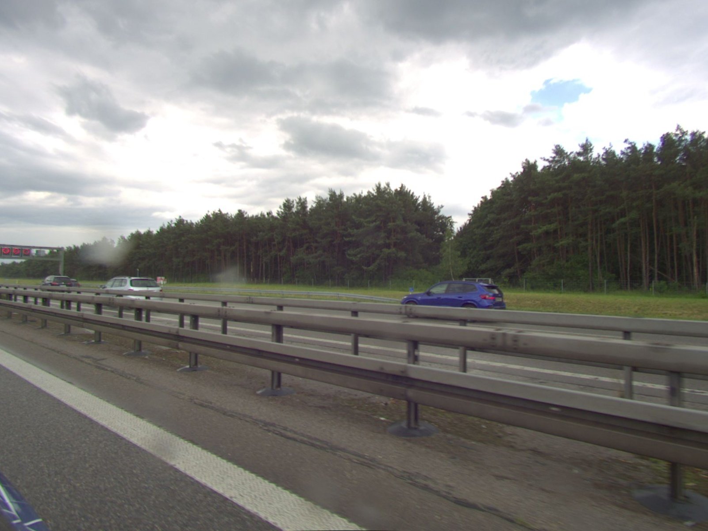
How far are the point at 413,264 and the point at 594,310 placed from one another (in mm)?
56029

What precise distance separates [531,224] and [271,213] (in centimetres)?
4212

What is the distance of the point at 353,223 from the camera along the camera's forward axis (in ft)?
217

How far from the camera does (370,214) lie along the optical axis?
60.3 m

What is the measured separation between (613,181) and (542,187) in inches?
253

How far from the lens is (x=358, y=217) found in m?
65.2

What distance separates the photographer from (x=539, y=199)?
150 ft

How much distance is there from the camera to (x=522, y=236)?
56.4 m

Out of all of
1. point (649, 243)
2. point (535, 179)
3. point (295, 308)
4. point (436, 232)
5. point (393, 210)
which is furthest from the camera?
point (436, 232)

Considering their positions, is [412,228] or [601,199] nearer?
[601,199]

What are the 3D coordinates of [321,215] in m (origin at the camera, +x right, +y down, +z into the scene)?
(-4.72, -7.07, 63.74)

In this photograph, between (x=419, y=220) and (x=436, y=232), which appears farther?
(x=436, y=232)

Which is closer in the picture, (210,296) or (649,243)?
(210,296)

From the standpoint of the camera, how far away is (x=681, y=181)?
38480 mm

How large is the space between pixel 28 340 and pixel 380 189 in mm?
53014

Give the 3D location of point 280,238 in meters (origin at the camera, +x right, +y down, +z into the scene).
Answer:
(-11.93, -4.32, 71.43)

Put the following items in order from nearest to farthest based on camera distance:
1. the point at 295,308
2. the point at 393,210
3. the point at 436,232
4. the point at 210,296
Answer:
1. the point at 295,308
2. the point at 210,296
3. the point at 393,210
4. the point at 436,232

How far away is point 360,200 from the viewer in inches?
2609

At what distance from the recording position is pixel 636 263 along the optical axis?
4435 centimetres

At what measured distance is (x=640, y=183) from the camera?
133ft

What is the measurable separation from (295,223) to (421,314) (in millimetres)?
62754

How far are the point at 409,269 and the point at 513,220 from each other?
14606mm

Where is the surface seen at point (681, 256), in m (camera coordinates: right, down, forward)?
(34.85, -0.94, 47.51)
